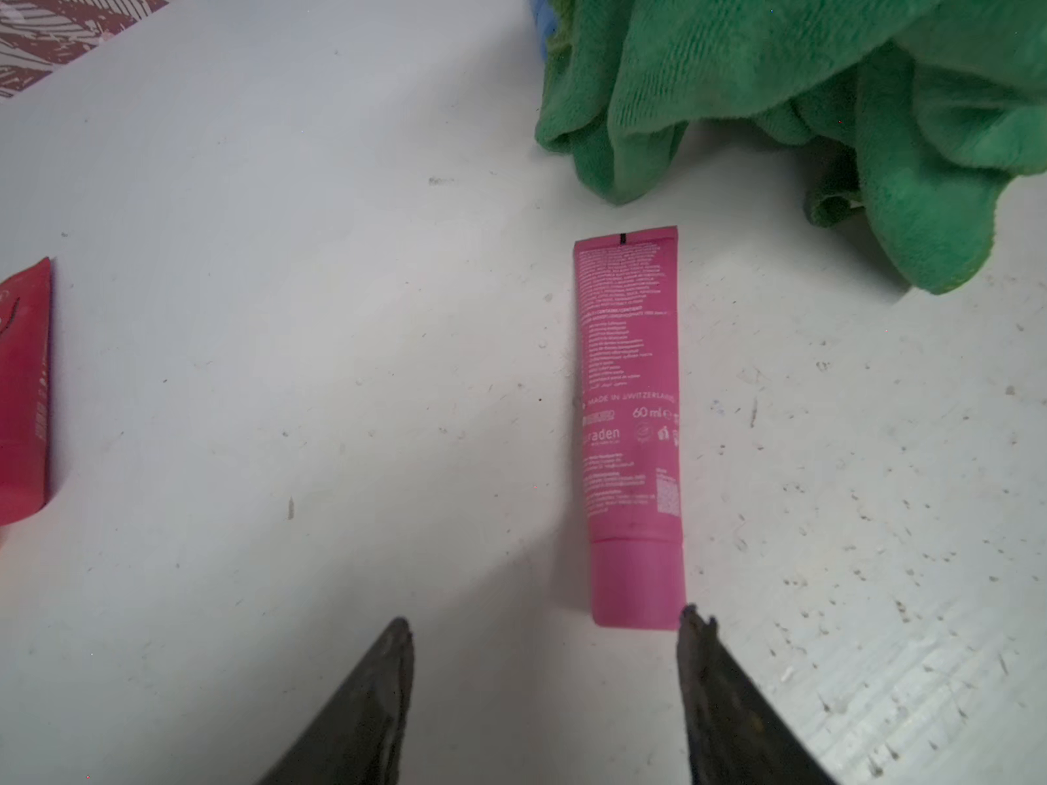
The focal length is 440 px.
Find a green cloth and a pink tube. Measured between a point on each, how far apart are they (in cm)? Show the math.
Green cloth: at (928, 83), depth: about 11.8 cm
Pink tube: at (627, 265), depth: about 18.7 cm
Difference across the image: about 7.4 cm
Depth difference = 18.7 - 11.8 = 6.9 cm
Straight-line distance = sqrt(difference across the image^2 + depth difference^2) = sqrt(7.4^2 + 6.9^2) = 10.1 cm
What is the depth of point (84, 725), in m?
0.17
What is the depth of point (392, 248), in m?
0.22
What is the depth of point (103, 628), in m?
0.18
